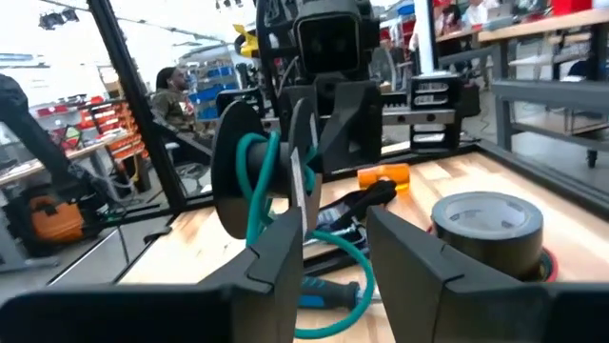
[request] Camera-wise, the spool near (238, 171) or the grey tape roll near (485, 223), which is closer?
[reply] the spool
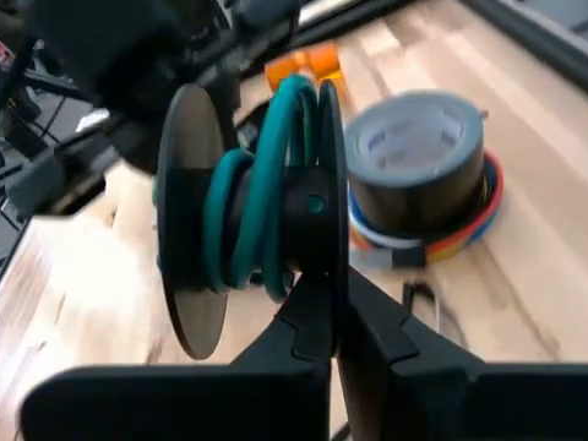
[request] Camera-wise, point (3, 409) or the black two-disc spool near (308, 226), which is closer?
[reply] the black two-disc spool near (308, 226)
